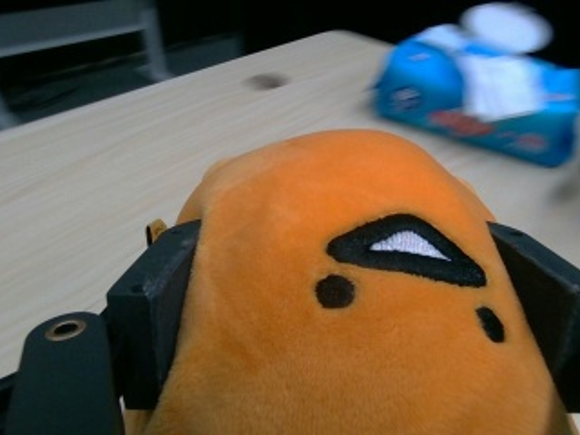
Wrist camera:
I need to know which of the spot at pixel (517, 367) and the spot at pixel (4, 49) is farther from the camera.
Answer: the spot at pixel (4, 49)
What's the z-distance of the spot at pixel (205, 131) from the camera? Measure in cm.
Answer: approximately 41.1 centimetres
How far is the spot at pixel (535, 162) from where the picture was taken? Measure in cm.
Answer: approximately 37.9 centimetres
distance camera the spot at pixel (466, 116)
Measure in cm.
Answer: approximately 38.4 centimetres
Is it more than 29 centimetres from the camera to the spot at pixel (100, 144)?
Answer: yep
How far from the camera would you say the spot at pixel (165, 403) is? Measure in cm.
Answer: approximately 6.8 centimetres
The spot at pixel (4, 49) to the spot at pixel (165, 403), how far? Measure in cm.
Answer: approximately 190.2 centimetres
